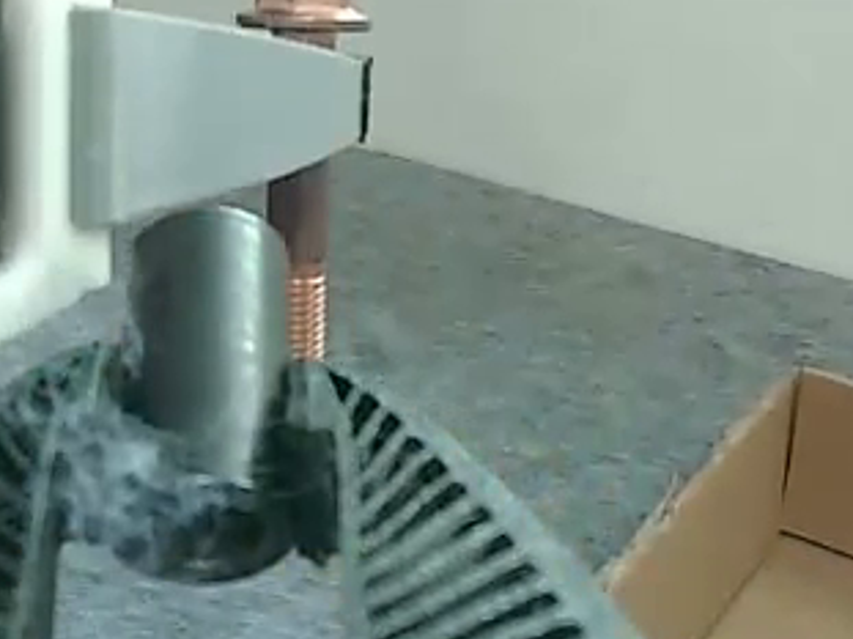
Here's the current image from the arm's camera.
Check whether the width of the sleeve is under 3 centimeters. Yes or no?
Yes.
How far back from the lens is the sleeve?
About 11.3 centimeters.
